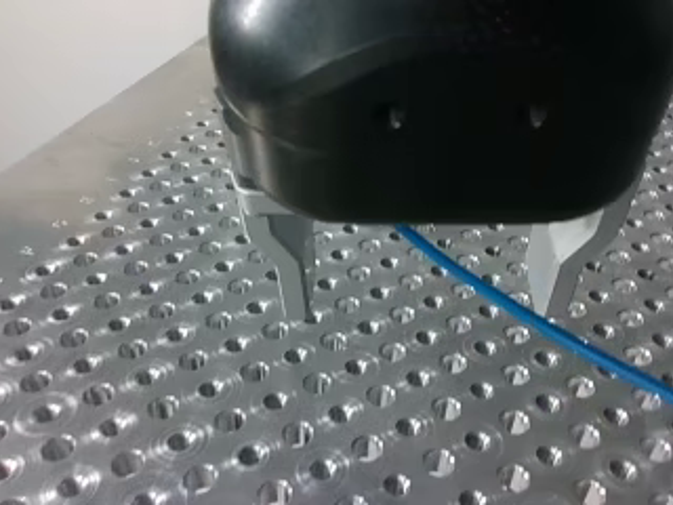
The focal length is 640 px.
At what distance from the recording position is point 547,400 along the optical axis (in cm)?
19.4

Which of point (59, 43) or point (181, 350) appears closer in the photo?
point (181, 350)

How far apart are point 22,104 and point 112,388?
1444mm

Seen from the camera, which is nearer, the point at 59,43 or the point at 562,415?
the point at 562,415

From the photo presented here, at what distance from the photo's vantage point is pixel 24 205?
27.9cm

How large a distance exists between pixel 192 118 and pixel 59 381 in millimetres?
197

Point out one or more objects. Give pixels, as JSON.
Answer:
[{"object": "blue cable", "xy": [598, 356]}]

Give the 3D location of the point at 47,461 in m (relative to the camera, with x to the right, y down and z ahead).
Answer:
(-0.076, 0.055, 0.173)

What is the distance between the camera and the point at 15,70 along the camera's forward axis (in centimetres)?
140.3

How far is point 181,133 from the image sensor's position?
0.342m

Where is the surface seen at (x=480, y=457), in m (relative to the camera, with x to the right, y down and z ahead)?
(0.040, 0.057, 0.174)

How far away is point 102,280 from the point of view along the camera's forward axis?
24.0cm

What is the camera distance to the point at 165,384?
19.6 cm

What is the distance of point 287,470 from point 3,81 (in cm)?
149.6

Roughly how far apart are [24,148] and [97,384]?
1.495 metres

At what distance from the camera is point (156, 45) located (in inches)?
50.54

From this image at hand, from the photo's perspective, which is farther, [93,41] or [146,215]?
[93,41]

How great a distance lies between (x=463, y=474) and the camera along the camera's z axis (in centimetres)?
17.0
